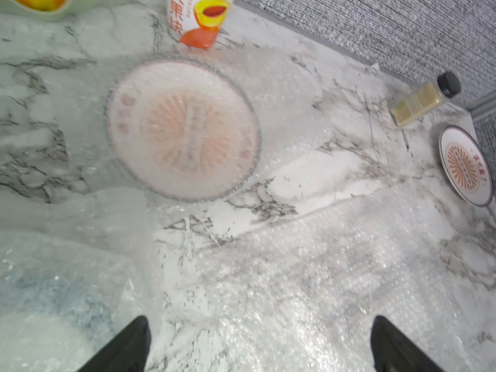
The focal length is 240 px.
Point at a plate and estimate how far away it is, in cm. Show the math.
Location: (466, 169)
Edges: (445, 128), (486, 205)
Size in the image = √((486 - 445)² + (205 - 128)²) = 87 px
Physical size ≈ 18.5 cm
Depth = focal length · physical size / size in the image = 240 · 18.5 / 87 = 51.0 cm
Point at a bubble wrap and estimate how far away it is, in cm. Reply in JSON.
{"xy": [302, 282], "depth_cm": 30.7}
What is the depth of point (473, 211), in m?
0.517
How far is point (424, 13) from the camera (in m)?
0.463
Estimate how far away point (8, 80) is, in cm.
23.7
